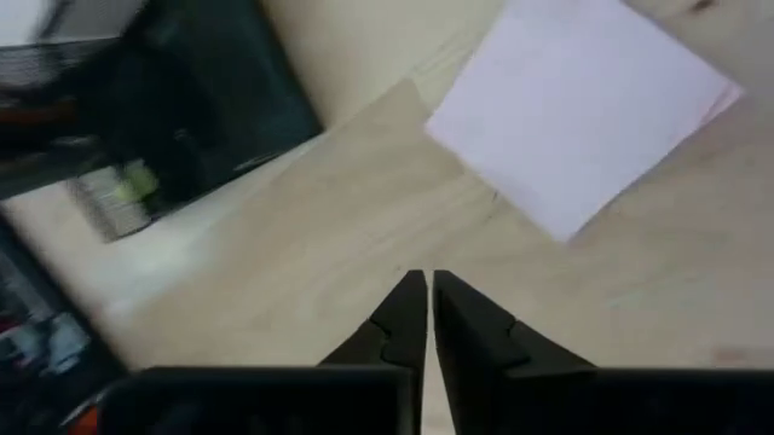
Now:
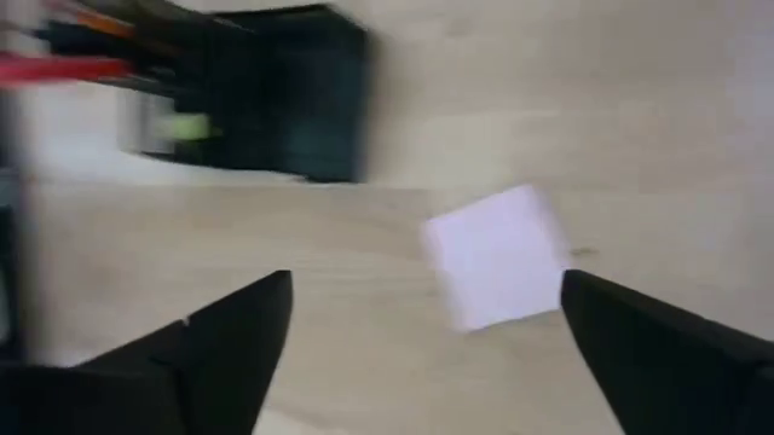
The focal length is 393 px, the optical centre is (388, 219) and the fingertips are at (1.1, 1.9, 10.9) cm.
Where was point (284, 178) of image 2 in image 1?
[261, 173]
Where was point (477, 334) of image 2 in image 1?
[587, 233]
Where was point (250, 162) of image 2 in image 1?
[217, 181]
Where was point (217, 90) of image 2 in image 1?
[115, 130]
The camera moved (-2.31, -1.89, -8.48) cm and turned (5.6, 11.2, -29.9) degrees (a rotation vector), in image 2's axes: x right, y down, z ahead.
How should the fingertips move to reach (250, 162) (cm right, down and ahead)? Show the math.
Same point in image 1: (217, 181)
Lens distortion: small
Corrected for the turn = (217, 181) rotated by (-5.6, -11.2, 29.9) degrees = (161, 108)
Parallax in x = 161 − 250 = -89 px
Pixels from centre = 161 − 388 = -227 px
Depth = (focal length × move right − pixels from centre × move ahead) ÷ parallax = (393 × (-2.31) − (-227) × (-8.48)) ÷ (-89) = (-907.83 − 1924.96) ÷ (-89) = -2832.79 ÷ (-89) = 31.8 cm
Right of the camera = (x − centre x) × depth ÷ focal length = (250 − 388) × 31.8 ÷ 393 = -11.2 cm
Down from the camera = (y − centre y) × depth ÷ focal length = (162 − 219) × 31.8 ÷ 393 = -4.6 cm
Offset = (right, down, depth) − fingertips = (-11.2, -4.6, 31.8) − (1.1, 1.9, 10.9) = (-12.3, -6.5, 20.9) cm
Between the fingers? no
